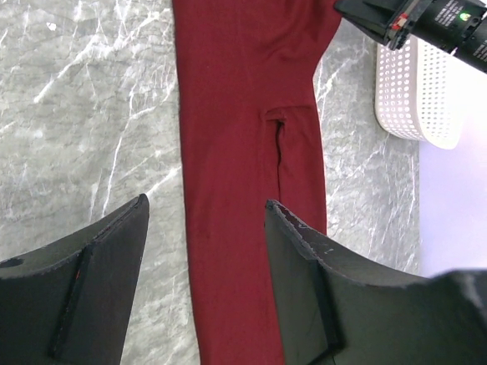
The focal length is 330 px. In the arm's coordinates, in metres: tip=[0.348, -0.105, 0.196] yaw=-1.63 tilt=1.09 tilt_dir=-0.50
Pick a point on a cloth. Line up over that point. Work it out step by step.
Cloth: at (256, 26)
Where the gripper would land: (84, 193)
Offset right in the image: about 0.197 m
Offset up in the image: about 0.209 m
Image right, in the arm's axes = (cos(yaw), sin(yaw)) = (cos(-1.63), sin(-1.63)) = (-0.059, -0.998)
Image up, in the arm's axes = (-sin(yaw), cos(yaw)) = (0.998, -0.059)
Move = offset right * image right + offset up * image up = 0.197 * (-0.059, -0.998) + 0.209 * (0.998, -0.059) = (0.197, -0.209) m
New position = tip + move = (0.348, -0.105) + (0.197, -0.209) = (0.545, -0.314) m
Length of the move = sqrt(0.197^2 + (-0.209)^2) = 0.287 m
Already lined up (within 0.02 m)? 0.287 >= 0.02, so no
